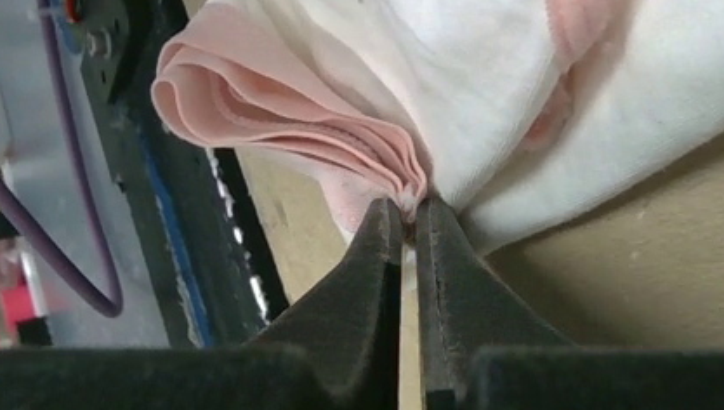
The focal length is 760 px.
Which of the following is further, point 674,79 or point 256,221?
point 256,221

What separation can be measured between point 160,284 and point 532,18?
0.275m

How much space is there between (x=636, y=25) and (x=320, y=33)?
0.068 metres

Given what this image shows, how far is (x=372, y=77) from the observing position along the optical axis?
0.445 ft

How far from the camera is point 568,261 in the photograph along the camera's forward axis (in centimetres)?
12.9

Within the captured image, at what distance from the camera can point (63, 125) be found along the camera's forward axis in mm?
435

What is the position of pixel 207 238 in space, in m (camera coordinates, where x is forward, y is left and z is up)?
(0.288, 0.057, -0.012)

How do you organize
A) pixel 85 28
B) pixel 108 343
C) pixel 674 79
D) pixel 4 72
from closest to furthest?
pixel 674 79, pixel 85 28, pixel 108 343, pixel 4 72

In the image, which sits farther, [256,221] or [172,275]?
[172,275]

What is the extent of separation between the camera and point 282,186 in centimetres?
22.9

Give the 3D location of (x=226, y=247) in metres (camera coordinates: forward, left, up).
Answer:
(0.271, 0.047, -0.014)

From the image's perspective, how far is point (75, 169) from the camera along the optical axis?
0.432 metres

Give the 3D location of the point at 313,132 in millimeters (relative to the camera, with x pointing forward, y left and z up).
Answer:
(143, 9, 14)

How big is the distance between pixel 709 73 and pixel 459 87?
4.0 centimetres

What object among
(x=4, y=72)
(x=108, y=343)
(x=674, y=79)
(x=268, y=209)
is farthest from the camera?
(x=4, y=72)

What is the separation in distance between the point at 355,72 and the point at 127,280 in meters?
0.289

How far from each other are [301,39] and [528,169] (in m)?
0.054

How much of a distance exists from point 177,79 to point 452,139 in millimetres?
59

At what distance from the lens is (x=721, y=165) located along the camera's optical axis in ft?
0.325

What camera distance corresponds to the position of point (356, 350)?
0.078 metres

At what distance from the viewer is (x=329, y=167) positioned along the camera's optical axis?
0.486ft

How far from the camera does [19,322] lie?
72.4cm

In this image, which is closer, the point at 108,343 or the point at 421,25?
the point at 421,25
